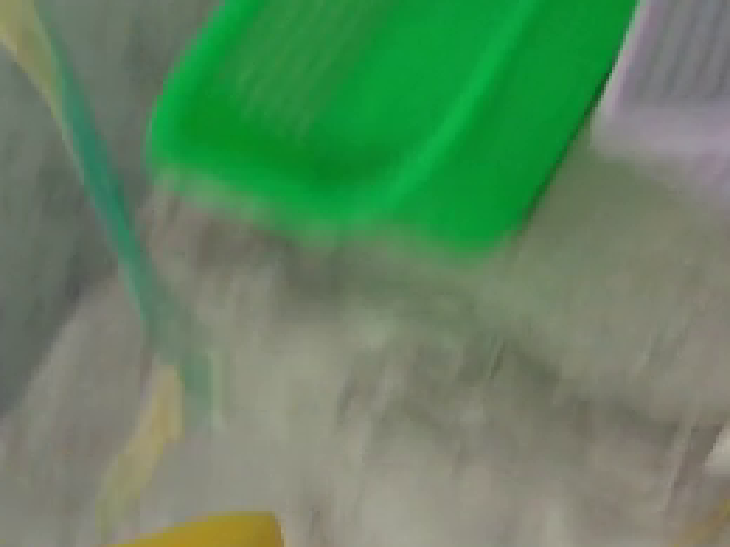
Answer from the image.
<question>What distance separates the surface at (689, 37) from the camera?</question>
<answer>around 467 millimeters</answer>
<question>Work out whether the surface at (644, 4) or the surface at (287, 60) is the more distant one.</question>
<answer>the surface at (287, 60)</answer>
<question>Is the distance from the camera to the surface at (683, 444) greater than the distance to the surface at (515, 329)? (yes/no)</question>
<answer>no</answer>
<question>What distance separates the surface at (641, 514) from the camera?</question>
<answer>around 422 millimeters</answer>
